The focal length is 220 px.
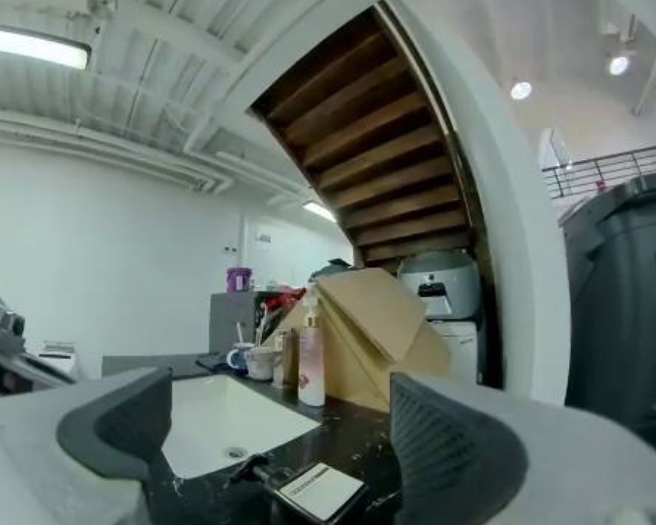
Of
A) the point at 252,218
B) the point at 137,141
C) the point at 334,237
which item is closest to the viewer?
the point at 137,141

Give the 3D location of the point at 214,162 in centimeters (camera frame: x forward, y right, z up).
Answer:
(202.7, -116.6, 107.9)

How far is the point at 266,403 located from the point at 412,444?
1.781 feet

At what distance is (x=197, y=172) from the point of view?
6.953 feet

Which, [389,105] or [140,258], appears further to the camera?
[140,258]

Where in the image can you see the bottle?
(315, 494)

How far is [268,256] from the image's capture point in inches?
124.48

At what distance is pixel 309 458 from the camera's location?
0.906 ft

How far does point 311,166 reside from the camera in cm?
204.7

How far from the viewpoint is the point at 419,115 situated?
1470mm

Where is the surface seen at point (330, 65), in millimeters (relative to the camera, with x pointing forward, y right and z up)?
(1295, 79, 1388)

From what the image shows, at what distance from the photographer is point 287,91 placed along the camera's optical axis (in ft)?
5.062

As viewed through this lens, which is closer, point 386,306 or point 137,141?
point 386,306

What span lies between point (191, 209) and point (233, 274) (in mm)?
1700

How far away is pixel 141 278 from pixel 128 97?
182.7 cm

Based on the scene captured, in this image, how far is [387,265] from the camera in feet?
8.644

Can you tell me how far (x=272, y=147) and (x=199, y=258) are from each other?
152.6 cm

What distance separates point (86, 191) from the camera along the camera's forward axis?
1395 mm
